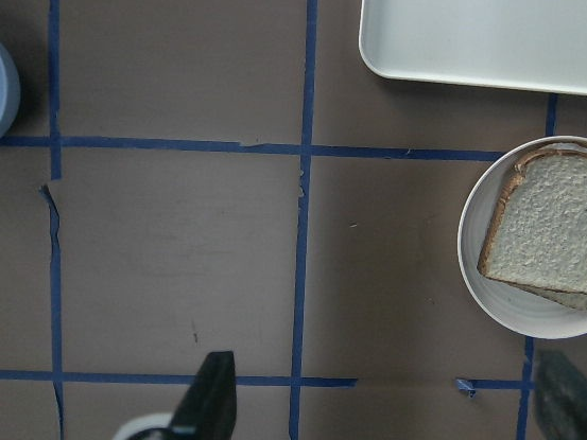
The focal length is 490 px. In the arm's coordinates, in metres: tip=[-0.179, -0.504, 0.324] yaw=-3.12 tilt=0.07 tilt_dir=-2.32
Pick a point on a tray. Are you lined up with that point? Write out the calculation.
Tray: pixel (559, 11)
Going straight down, the gripper lands at: (341, 224)
Gap right in the picture ~ 0.215 m
Gap up in the picture ~ 0.204 m
Picture right, in the arm's axes = (cos(yaw), sin(yaw)) = (cos(-3.12), sin(-3.12)) = (-1.000, -0.022)
Picture up, in the arm's axes = (-sin(yaw), cos(yaw)) = (0.022, -1.000)
Move = gap right * picture right + gap up * picture up = 0.215 * (-1.000, -0.022) + 0.204 * (0.022, -1.000) = (-0.211, -0.209) m
Goal = tip + move = (-0.179, -0.504) + (-0.211, -0.209) = (-0.390, -0.713) m
Distance to move = sqrt((-0.211)**2 + (-0.209)**2) = 0.297 m
Lined up (within 0.02 m)? 0.297 >= 0.02, so no
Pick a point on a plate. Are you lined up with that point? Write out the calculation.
Plate: pixel (527, 313)
Going straight down, the gripper lands at: (341, 224)
Gap right in the picture ~ 0.185 m
Gap up in the picture ~ -0.095 m
Picture right, in the arm's axes = (cos(yaw), sin(yaw)) = (cos(-3.12), sin(-3.12)) = (-1.000, -0.022)
Picture up, in the arm's axes = (-sin(yaw), cos(yaw)) = (0.022, -1.000)
Move = gap right * picture right + gap up * picture up = 0.185 * (-1.000, -0.022) + (-0.095) * (0.022, -1.000) = (-0.187, 0.091) m
Goal = tip + move = (-0.179, -0.504) + (-0.187, 0.091) = (-0.366, -0.413) m
Distance to move = sqrt((-0.187)**2 + 0.091**2) = 0.208 m
Lined up (within 0.02 m)? 0.208 >= 0.02, so no
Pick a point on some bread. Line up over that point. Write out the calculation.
Bread: pixel (550, 232)
Going straight down, the gripper lands at: (341, 224)
Gap right in the picture ~ 0.193 m
Gap up in the picture ~ -0.007 m
Picture right, in the arm's axes = (cos(yaw), sin(yaw)) = (cos(-3.12), sin(-3.12)) = (-1.000, -0.022)
Picture up, in the arm's axes = (-sin(yaw), cos(yaw)) = (0.022, -1.000)
Move = gap right * picture right + gap up * picture up = 0.193 * (-1.000, -0.022) + (-0.007) * (0.022, -1.000) = (-0.193, 0.003) m
Goal = tip + move = (-0.179, -0.504) + (-0.193, 0.003) = (-0.372, -0.501) m
Distance to move = sqrt((-0.193)**2 + 0.003**2) = 0.193 m
Lined up already (within 0.02 m)? 0.193 >= 0.02, so no
